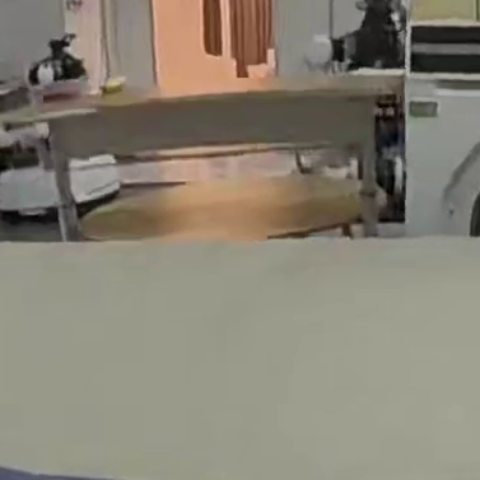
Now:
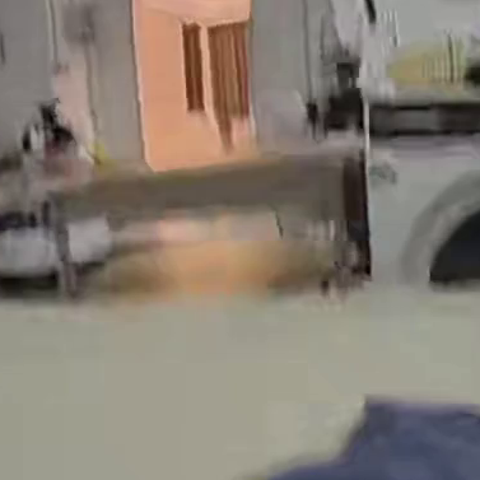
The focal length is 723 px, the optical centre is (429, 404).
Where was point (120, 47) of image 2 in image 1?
out of view
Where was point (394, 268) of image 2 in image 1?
[432, 210]
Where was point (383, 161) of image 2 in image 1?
[425, 95]
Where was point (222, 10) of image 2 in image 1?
out of view
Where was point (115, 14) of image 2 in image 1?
out of view
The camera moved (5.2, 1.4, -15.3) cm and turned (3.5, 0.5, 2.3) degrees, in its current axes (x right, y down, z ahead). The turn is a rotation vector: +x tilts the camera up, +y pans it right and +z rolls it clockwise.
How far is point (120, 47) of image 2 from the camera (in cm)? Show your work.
In image 1: out of view, so can't triangulate
Depth by eye ≈ 568.1 cm
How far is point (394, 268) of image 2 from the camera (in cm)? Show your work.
In image 1: (432, 210)
Lens distortion: small
Without the rotation = (432, 210) rotated by (-3.5, -0.5, -2.3) degrees = (419, 257)
Parallax in x = 419 - 394 = 25 px
Pixels from centre = 419 - 429 = -10 px
Depth = (focal length · move right - pixels from centre · move ahead) / parallax = (723 · 5.2 - (-10) · (-15.3)) / 25 = (3759.6 - 153) / 25 = 3606.6 / 25 = 144.3 cm
